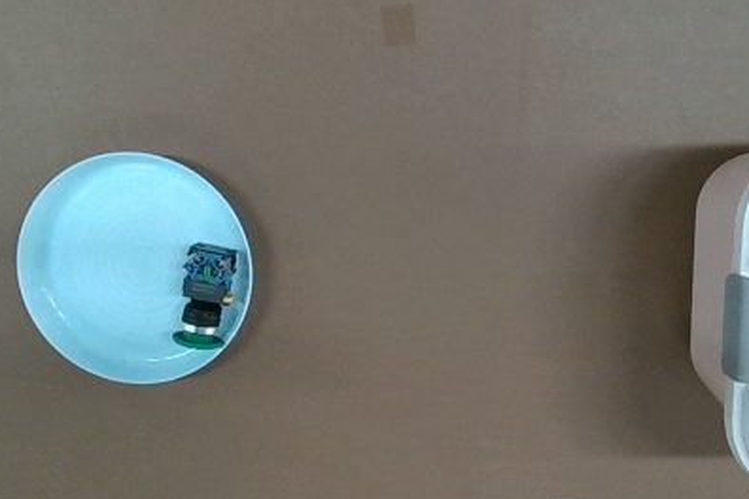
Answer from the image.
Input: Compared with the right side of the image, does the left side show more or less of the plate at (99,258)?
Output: More.
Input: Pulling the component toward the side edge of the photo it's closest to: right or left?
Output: Left.
